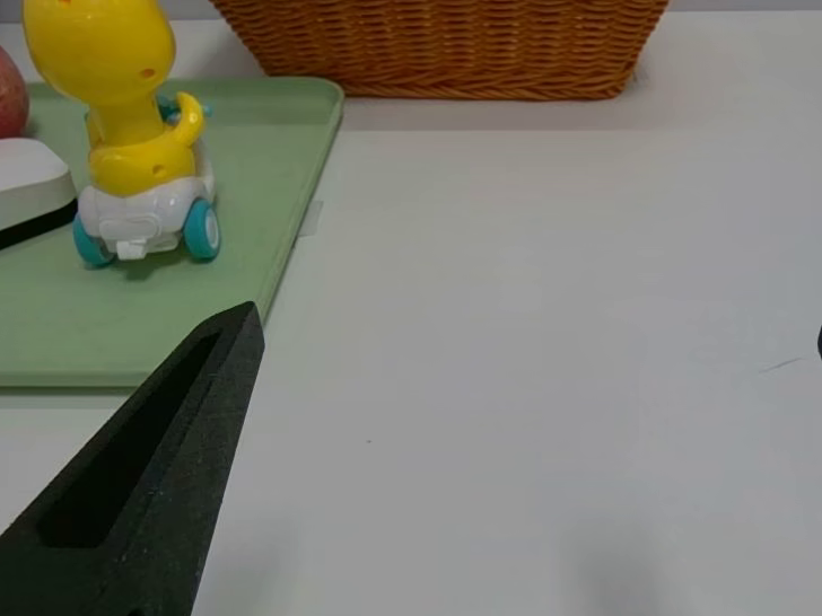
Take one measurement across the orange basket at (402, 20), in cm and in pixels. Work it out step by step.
Physical size ≈ 24.2 cm
Edges: (229, 22), (656, 22)
Apparent size = 656 - 229 = 427 px
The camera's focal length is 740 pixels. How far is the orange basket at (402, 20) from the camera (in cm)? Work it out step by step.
Distance = focal length × physical size / apparent size = 740 × 24.2 / 427 = 41.9 cm
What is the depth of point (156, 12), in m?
0.280
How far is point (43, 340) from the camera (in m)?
0.285
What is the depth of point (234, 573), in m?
0.209
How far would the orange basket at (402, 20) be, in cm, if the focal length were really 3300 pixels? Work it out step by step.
Distance = focal length × physical size / apparent size = 3300 × 24.2 / 427 = 187.0 cm
